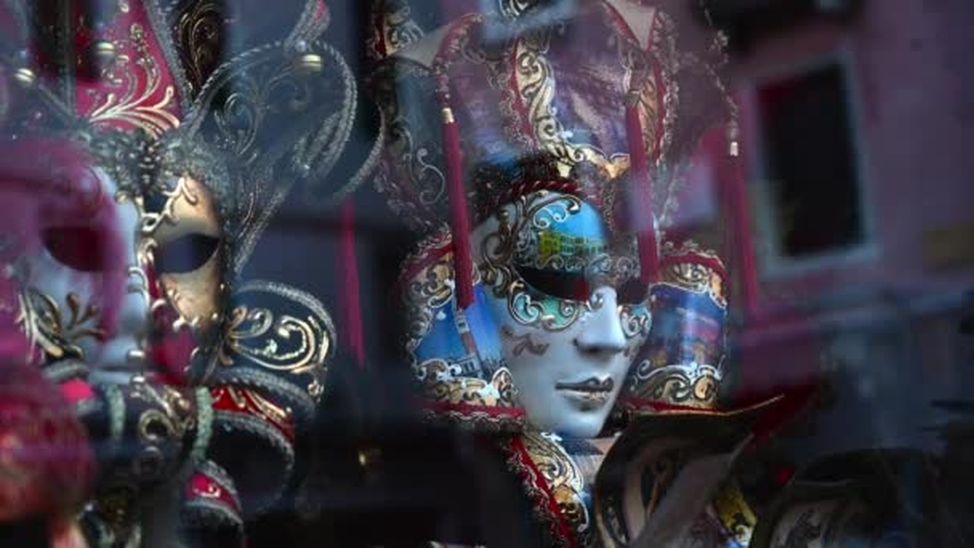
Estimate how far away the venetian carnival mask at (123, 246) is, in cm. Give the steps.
Opposite edges: (62, 143), (62, 358)
Actual span ≈ 15.2 cm
Span in the image = 358 - 143 = 215 px
Focal length ≈ 6280 px
Depth = focal length · actual span / span in the image = 6280 · 15.2 / 215 = 444.0 cm
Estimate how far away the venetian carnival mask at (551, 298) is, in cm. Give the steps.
Opposite edges: (524, 195), (597, 437)
Actual span ≈ 18.8 cm
Span in the image = √((597 - 524)² + (437 - 195)²) = 253 px
Depth = focal length · actual span / span in the image = 6280 · 18.8 / 253 = 466.7 cm
